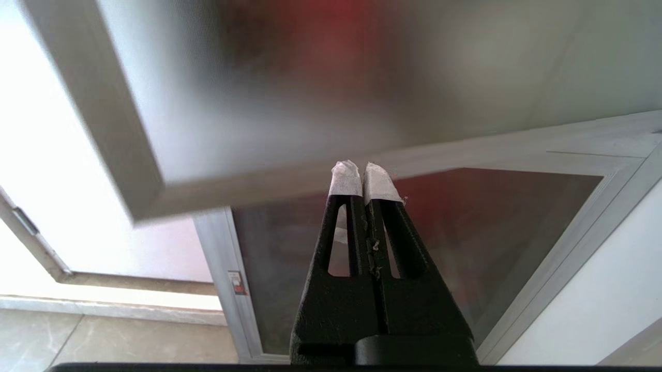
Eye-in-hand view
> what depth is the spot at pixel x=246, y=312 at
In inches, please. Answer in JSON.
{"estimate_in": 28.6}
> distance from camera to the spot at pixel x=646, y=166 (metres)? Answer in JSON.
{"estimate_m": 0.405}
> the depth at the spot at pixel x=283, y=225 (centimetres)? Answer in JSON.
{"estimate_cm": 53.4}
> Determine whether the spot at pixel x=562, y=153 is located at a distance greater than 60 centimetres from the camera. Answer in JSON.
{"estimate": false}
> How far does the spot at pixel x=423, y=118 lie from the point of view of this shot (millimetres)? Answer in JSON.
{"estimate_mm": 374}
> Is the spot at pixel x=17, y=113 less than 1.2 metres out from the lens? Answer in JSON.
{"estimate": true}
